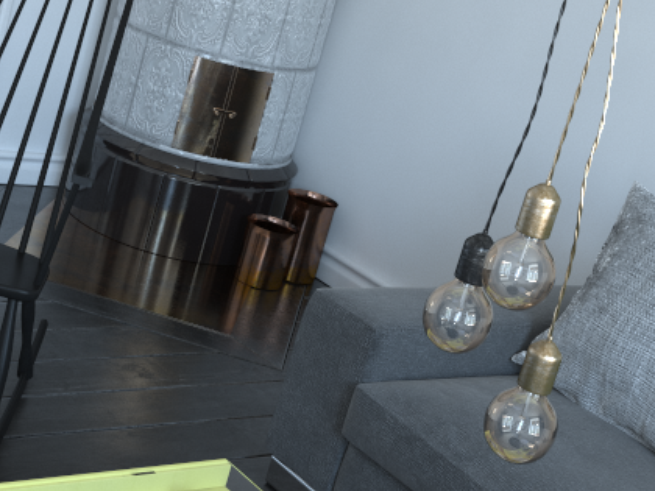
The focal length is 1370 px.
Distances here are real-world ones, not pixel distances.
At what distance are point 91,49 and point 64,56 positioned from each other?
0.11 metres

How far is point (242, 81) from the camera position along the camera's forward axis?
4.34 m

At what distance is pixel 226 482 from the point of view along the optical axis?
41.2 feet

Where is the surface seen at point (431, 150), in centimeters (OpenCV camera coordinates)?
(32, -30, 436)

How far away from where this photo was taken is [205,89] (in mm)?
4329

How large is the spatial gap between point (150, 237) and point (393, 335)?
167 centimetres

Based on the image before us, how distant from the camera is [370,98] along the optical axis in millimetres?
4554

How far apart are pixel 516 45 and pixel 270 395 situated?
4.26 ft

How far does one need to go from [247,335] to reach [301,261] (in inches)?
23.8

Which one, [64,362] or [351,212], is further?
[351,212]

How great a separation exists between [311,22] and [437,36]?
41cm

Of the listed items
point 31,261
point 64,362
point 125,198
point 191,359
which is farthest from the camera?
point 125,198

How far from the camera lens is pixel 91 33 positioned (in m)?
4.70

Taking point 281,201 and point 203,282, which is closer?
point 203,282

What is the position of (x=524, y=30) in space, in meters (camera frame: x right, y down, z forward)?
(0.58, -0.64, 4.09)

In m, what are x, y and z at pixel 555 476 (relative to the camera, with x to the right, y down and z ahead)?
(0.43, 0.44, 2.73)

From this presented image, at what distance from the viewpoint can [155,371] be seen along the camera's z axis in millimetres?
3582

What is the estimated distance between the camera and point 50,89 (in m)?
4.69

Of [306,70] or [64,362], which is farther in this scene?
[306,70]

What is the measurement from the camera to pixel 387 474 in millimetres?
2886

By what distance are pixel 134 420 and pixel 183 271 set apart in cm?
114

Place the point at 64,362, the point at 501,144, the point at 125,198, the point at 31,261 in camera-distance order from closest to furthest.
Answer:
the point at 31,261 → the point at 64,362 → the point at 501,144 → the point at 125,198

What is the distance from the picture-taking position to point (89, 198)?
451 cm
